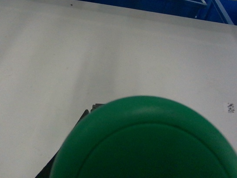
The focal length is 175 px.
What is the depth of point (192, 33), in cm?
39.8
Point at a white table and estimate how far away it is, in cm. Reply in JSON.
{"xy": [67, 42], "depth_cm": 35.6}
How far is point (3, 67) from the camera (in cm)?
31.4
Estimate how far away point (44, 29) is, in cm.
37.7
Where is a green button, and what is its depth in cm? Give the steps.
Position in the image: (145, 140)
Opposite edges: (67, 136), (224, 136)
Apparent size = 224 - 67 = 157 px
True size: about 6.0 cm
Depth = focal length * true size / apparent size = 175 * 6.0 / 157 = 6.7 cm
